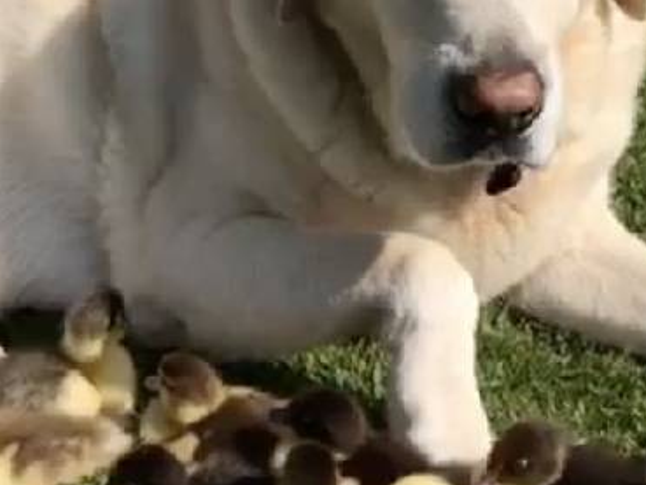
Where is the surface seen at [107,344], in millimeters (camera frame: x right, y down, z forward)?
(-349, 164, 3182)

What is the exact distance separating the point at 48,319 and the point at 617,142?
1.14 meters

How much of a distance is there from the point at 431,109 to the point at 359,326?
0.44 m

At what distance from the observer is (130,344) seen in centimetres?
354

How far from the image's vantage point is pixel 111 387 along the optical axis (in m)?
3.15

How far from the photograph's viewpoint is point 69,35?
3.72m

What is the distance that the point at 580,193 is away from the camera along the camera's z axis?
11.4 feet

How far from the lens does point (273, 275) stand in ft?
10.8

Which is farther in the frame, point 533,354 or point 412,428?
point 533,354

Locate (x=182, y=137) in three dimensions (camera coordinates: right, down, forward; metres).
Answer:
(-0.26, -0.19, 3.58)

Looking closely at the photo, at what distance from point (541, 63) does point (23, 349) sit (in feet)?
3.91

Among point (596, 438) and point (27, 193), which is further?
point (27, 193)

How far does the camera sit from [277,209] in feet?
11.3

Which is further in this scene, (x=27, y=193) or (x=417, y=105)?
(x=27, y=193)

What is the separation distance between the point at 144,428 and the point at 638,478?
0.77 m

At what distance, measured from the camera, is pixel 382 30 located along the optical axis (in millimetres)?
3107

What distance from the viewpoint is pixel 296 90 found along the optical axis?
10.9 feet

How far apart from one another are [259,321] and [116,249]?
43 cm

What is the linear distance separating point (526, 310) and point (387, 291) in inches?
21.0

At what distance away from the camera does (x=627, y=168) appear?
13.6 feet

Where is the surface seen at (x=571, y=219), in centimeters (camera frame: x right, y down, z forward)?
(45, -4, 354)
